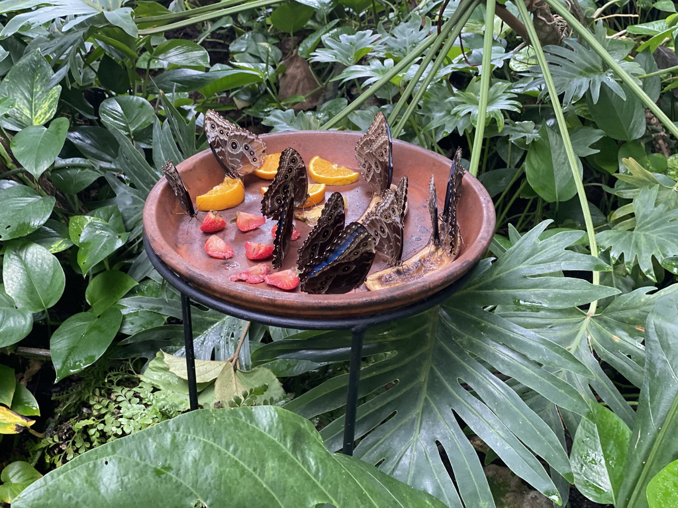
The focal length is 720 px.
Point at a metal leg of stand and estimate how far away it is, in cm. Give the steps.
Position in the image: (352, 389)
Endpoints: (347, 454), (358, 328)
Span in pixels = √((358 - 347)² + (454 - 328)²) = 126 px
Real span ≈ 13.3 cm
Distance from the camera = focal length · real span / span in pixels = 720 · 13.3 / 126 = 76.0 cm
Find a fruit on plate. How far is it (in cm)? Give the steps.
Position in the image: (331, 172)
Endpoints: (308, 166), (357, 179)
Span in pixels = √((357 - 308)² + (179 - 166)²) = 51 px
Real span ≈ 6.6 cm
Distance from the camera = focal length · real span / span in pixels = 720 · 6.6 / 51 = 93.2 cm
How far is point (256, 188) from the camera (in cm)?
93.8
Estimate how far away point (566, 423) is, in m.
0.873
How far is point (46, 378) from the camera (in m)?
1.204
